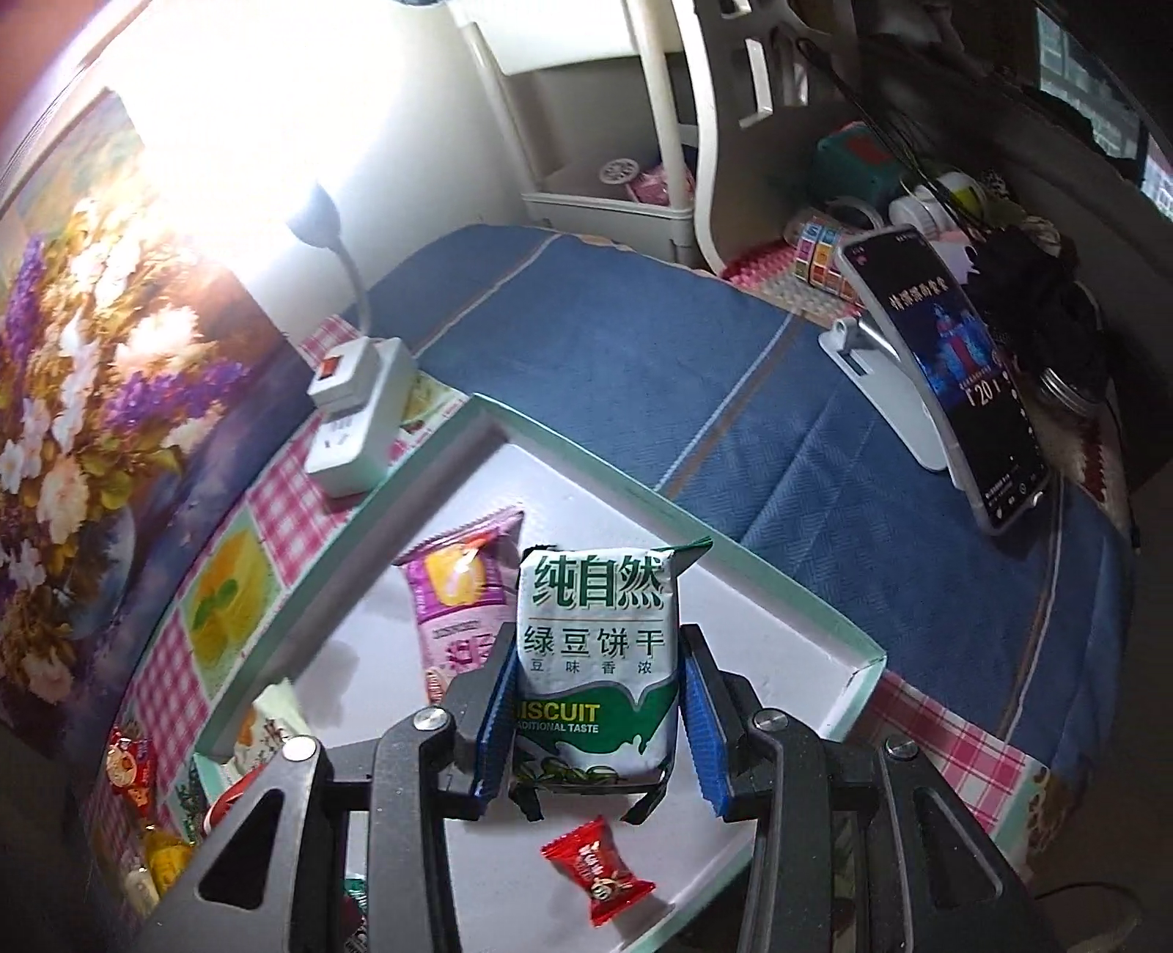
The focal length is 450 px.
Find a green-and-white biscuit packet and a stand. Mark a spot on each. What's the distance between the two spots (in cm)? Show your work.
Green-and-white biscuit packet: at (598, 660), depth ≈ 10.4 cm
Stand: at (890, 401), depth ≈ 21.0 cm
Offset across the image ≈ 19.5 cm
Depth offset = 21.0 - 10.4 = 10.6 cm
Straight-line distance = √(offset across the image² + depth offset²) = √(19.5² + 10.6²) = 22.2 cm
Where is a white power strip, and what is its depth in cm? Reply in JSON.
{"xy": [360, 411], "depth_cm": 24.9}
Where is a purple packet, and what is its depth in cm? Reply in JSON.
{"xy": [462, 594], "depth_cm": 16.7}
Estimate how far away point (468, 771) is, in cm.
6.9
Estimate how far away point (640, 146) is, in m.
0.504
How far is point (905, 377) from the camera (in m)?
0.213
